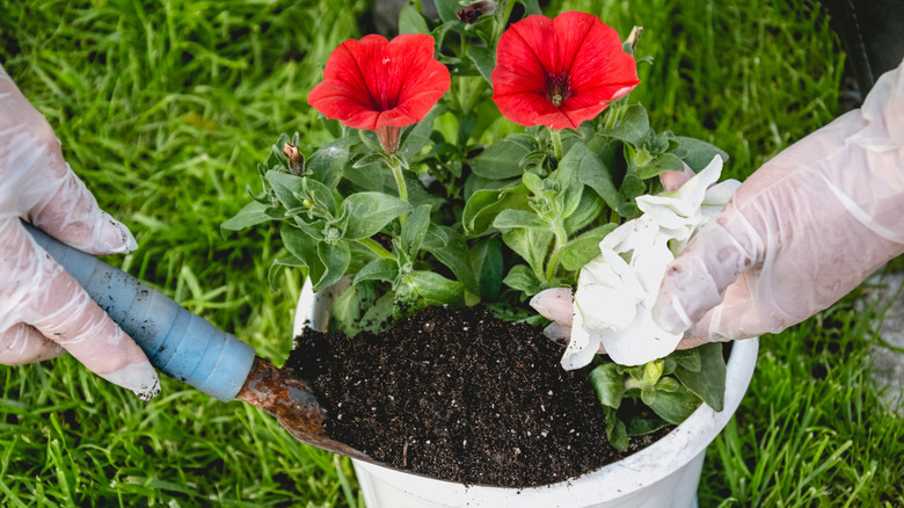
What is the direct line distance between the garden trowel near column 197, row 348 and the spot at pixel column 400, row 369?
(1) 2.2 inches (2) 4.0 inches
2
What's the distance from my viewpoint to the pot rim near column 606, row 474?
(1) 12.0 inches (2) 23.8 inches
2
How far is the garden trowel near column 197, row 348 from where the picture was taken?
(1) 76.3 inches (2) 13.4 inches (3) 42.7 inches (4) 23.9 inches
4
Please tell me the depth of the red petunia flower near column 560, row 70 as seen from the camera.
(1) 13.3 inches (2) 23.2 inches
2
